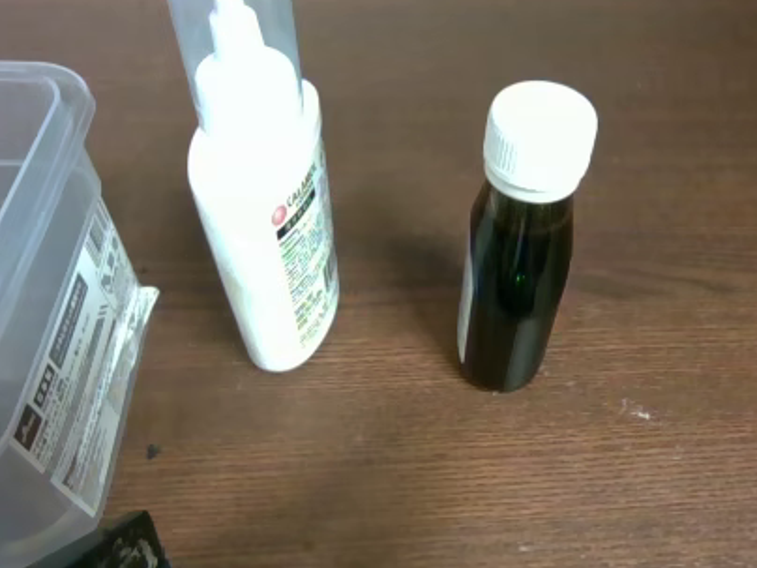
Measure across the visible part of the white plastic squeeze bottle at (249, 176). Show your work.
Real size ≈ 4.0 cm
Edges: (190, 184), (324, 168)
Size in pixels = √((324 - 190)² + (184 - 168)²) = 135 px
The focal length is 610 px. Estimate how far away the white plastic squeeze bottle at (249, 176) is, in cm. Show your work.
Distance = focal length · real size / size in pixels = 610 · 4.0 / 135 = 18.1 cm
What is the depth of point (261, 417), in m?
0.228
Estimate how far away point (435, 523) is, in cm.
20.7
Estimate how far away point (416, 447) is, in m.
0.224
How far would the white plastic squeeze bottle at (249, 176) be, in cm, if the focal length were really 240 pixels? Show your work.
Distance = focal length · real size / size in pixels = 240 · 4.0 / 135 = 7.1 cm
